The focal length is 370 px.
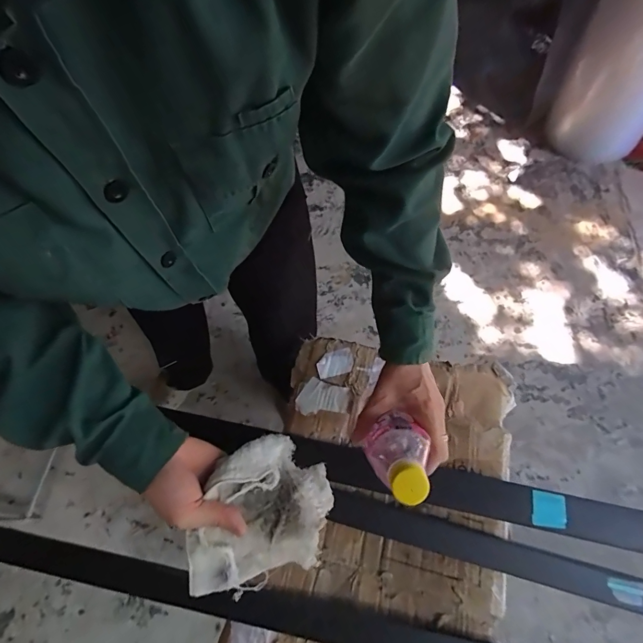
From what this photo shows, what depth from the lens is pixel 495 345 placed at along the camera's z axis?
122.5cm

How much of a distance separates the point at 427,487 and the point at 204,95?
30.4 centimetres

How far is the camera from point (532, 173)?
60.70 inches

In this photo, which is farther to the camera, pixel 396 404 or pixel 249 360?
pixel 249 360

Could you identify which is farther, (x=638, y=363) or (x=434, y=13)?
(x=638, y=363)

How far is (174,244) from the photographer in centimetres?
31.2

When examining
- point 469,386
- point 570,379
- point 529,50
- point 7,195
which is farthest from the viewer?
point 529,50

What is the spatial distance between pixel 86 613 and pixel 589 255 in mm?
1905

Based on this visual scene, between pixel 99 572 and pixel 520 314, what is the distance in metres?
1.303

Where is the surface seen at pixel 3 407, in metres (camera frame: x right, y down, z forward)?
(-0.236, 0.063, 0.275)

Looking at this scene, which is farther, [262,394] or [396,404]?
[262,394]

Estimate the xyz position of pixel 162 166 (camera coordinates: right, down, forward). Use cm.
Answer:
(-10.1, -9.8, 23.6)

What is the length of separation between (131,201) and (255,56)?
0.126m

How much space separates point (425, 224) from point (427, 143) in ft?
0.250

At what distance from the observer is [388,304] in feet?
1.277

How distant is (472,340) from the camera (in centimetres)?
124.3

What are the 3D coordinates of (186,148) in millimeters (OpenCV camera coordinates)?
(-82, -105, 226)

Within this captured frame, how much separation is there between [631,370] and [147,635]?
1586 millimetres

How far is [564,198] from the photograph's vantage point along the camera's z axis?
1466 millimetres

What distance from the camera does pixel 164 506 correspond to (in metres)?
0.306

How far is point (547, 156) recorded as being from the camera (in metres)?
1.573

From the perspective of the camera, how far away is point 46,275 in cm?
23.4

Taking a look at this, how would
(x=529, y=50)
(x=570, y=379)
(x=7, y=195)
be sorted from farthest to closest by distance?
(x=529, y=50) → (x=570, y=379) → (x=7, y=195)
